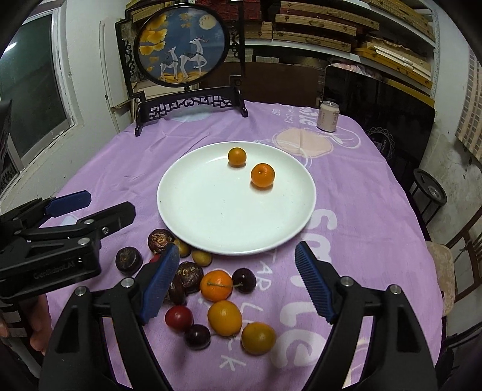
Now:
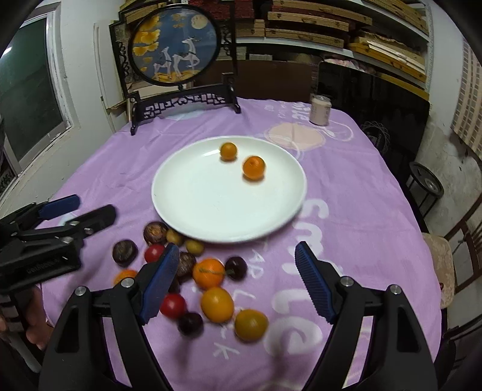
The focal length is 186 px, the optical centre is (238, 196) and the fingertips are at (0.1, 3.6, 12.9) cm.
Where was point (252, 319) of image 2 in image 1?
[260, 333]
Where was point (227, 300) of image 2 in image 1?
[235, 312]
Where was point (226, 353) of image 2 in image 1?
[233, 365]
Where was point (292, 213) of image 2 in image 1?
[301, 224]
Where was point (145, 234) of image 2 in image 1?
[150, 243]
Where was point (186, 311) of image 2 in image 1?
[192, 323]
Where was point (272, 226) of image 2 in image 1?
[281, 237]
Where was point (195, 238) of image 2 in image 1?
[203, 248]
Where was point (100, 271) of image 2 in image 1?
[105, 278]
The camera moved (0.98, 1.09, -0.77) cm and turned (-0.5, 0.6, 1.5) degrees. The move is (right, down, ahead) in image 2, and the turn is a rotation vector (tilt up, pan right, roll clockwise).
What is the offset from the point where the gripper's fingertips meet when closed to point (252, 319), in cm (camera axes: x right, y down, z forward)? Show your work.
Match in image 1: (260, 333)
Lens distortion: too large to triangulate
Depth by eye ≈ 15.2 cm
Right of the camera ≈ 1.4 cm
Down from the camera ≈ 12.1 cm
From the fingertips = (right, down, depth) - fingertips = (1.4, 12.1, 15.2) - (0.1, 3.6, 12.9) = (1.3, 8.5, 2.3) cm
Would closing now pinch that exact spot? no
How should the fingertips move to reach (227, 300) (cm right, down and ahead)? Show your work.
Match in image 1: (235, 312)
Lens distortion: too large to triangulate
Depth by eye ≈ 17.2 cm
Right of the camera ≈ -1.2 cm
Down from the camera ≈ 10.8 cm
From the fingertips = (right, down, depth) - fingertips = (-1.2, 10.8, 17.2) - (0.1, 3.6, 12.9) = (-1.3, 7.2, 4.3) cm
Would closing now pinch that exact spot? no
